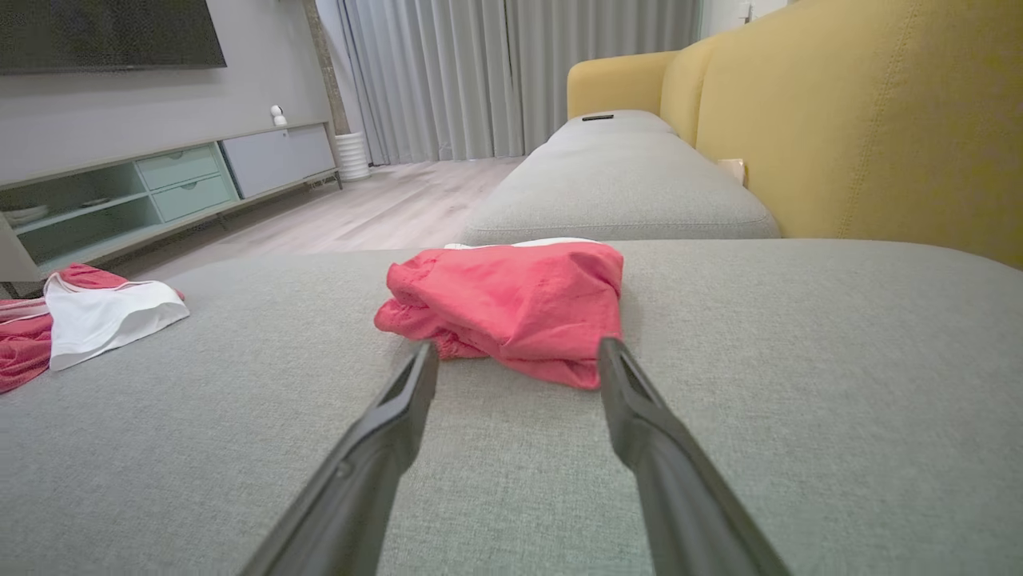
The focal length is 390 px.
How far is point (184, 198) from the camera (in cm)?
194.2
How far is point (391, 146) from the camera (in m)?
3.97
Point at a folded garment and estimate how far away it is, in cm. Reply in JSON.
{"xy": [511, 307], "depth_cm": 24.0}
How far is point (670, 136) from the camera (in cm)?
135.0
